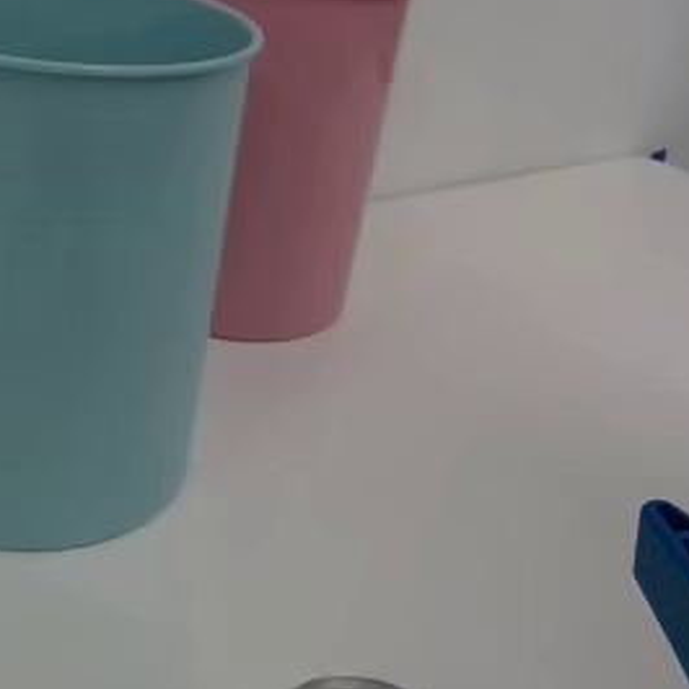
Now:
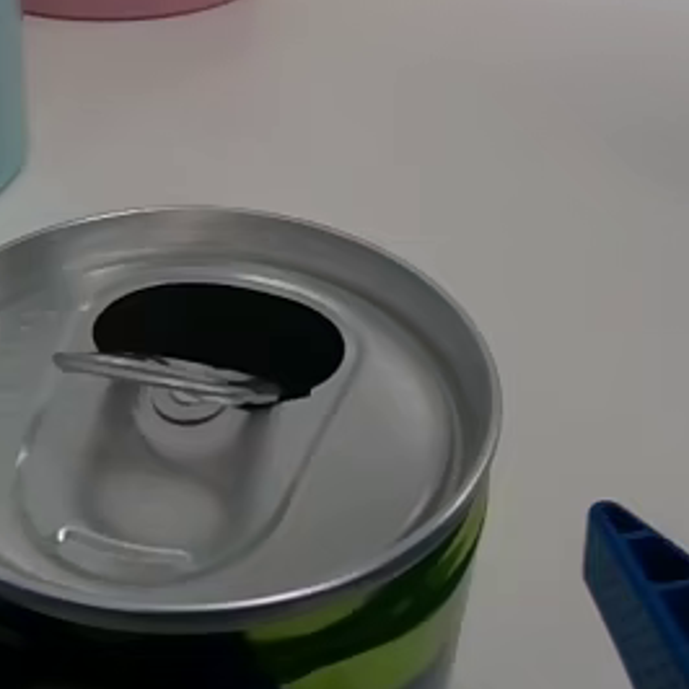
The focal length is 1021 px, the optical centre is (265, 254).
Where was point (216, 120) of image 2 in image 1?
[312, 447]
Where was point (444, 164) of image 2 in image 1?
[463, 506]
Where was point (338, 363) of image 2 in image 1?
out of view
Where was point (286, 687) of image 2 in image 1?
out of view
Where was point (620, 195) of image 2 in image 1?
[578, 548]
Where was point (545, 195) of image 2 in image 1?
[528, 542]
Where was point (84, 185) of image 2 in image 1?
[226, 497]
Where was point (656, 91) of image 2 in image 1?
[619, 454]
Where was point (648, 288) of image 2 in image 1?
[583, 629]
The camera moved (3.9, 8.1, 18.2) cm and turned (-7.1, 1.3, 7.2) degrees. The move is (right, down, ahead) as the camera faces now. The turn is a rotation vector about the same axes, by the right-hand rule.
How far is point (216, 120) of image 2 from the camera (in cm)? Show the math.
Same point in image 1: (312, 447)
Lens distortion: small
With the camera's turn undone = (312, 447) rotated by (7.1, -1.3, -7.2) degrees = (304, 313)
Shift in y = 313 − 120 = 193 px
Pixels from centre = 313 − 254 = 59 px
Depth = (focal length × move down − pixels from centre × move ahead) / shift = (1021 × 8.1 − 59 × 18.2) / 193 = (8270.1 − 1073.8) / 193 = 7196.3 / 193 = 37.3 cm
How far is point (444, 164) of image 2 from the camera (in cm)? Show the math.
Same point in image 1: (463, 506)
Lens distortion: small
With the camera's turn undone = (463, 506) rotated by (7.1, -1.3, -7.2) degrees = (457, 350)
Shift in y = 350 − 164 = 186 px
Pixels from centre = 350 − 254 = 96 px
Depth = (focal length × move down − pixels from centre × move ahead) / shift = (1021 × 8.1 − 96 × 18.2) / 186 = (8270.1 − 1747.2) / 186 = 6522.9 / 186 = 35.1 cm
